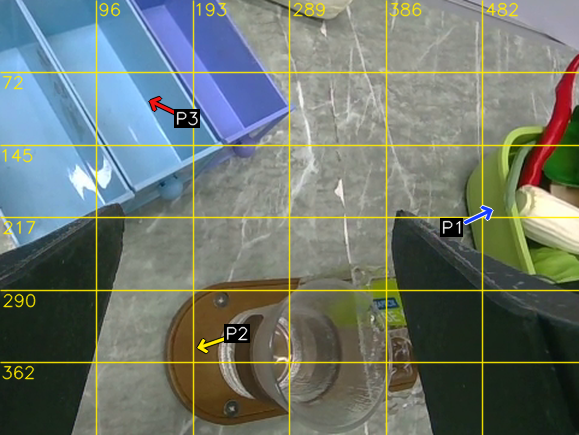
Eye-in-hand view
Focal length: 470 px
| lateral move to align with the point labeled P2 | Left: 5.0 cm. |
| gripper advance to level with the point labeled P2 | 3.2 cm. |
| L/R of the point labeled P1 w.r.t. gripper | Right. |
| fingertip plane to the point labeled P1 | 20.1 cm. |
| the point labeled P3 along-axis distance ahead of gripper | 21.4 cm. |
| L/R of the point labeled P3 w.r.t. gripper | Left. |
